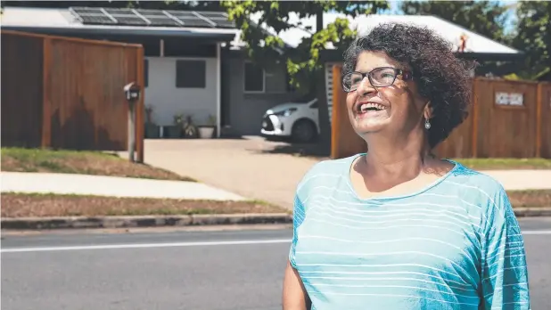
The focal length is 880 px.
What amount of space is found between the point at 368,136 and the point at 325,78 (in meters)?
18.5

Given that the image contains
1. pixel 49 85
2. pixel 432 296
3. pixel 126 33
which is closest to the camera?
pixel 432 296

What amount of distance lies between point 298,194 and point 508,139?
774 inches

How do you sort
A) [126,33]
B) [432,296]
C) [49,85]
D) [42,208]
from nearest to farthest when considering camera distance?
[432,296]
[42,208]
[49,85]
[126,33]

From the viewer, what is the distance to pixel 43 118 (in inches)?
685

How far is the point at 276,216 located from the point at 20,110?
7379 millimetres

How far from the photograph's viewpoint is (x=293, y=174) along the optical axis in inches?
685

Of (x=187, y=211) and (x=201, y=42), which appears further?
(x=201, y=42)

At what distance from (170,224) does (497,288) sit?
9.31m

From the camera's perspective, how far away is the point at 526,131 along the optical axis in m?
21.9

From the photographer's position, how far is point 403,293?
8.13 ft

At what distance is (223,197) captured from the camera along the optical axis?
13.6 m

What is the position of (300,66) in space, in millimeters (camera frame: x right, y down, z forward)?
(581, -2104, 20797)

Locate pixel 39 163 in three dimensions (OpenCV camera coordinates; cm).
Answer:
(-420, 15, 1563)

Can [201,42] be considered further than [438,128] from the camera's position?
Yes

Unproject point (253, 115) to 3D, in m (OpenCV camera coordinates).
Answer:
(-0.69, -1.26, 27.80)

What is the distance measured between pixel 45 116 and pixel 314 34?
7089 mm

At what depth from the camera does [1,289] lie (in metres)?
7.46

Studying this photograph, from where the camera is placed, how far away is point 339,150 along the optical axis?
1928 centimetres

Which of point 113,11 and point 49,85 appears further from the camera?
point 113,11

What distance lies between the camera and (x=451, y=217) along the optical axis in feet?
8.22

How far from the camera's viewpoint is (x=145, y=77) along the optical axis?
2638 centimetres

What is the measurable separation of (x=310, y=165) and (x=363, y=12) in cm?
438
